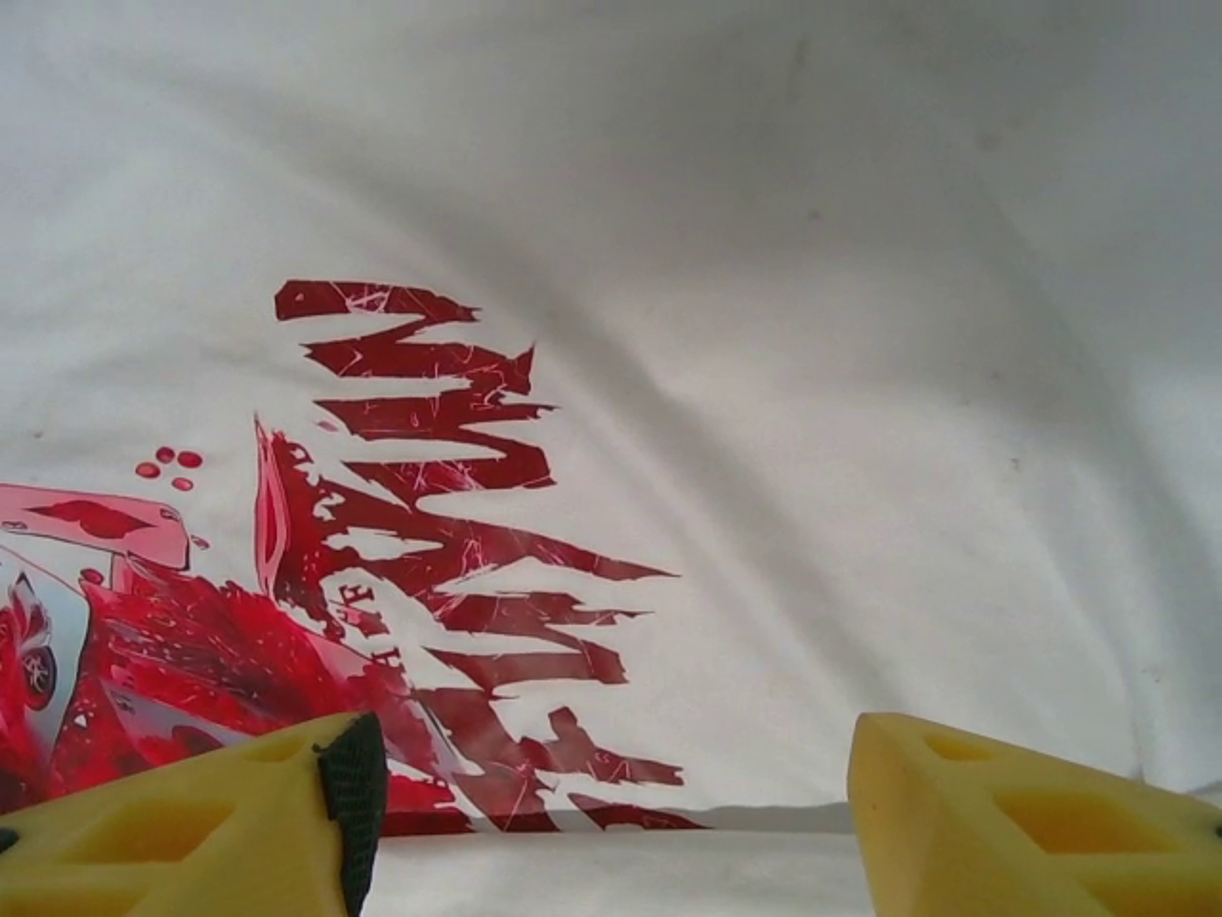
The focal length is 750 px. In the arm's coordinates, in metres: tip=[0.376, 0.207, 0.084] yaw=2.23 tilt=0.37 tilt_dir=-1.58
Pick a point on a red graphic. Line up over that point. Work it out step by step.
Red graphic: at (193, 663)
Going straight down, the gripper lands at: (713, 558)
Gap right in the image ≈ -0.147 m
Gap up in the image ≈ -0.046 m
Image right, in the arm's axes = (cos(yaw), sin(yaw)) = (cos(2.23), sin(2.23)) = (-0.612, 0.790)
Image up, in the arm's axes = (-sin(yaw), cos(yaw)) = (-0.790, -0.612)
Move = gap right × image right + gap up × image up = -0.147 × (-0.612, 0.790) + (-0.046) × (-0.790, -0.612) = (0.126, -0.088) m
Target = tip + move = (0.376, 0.207) + (0.126, -0.088) = (0.502, 0.119) m
Distance to move = √(0.126² + (-0.088)²) = 0.154 m
Already lined up (within 0.02 m)? 0.154 ≥ 0.02, so no
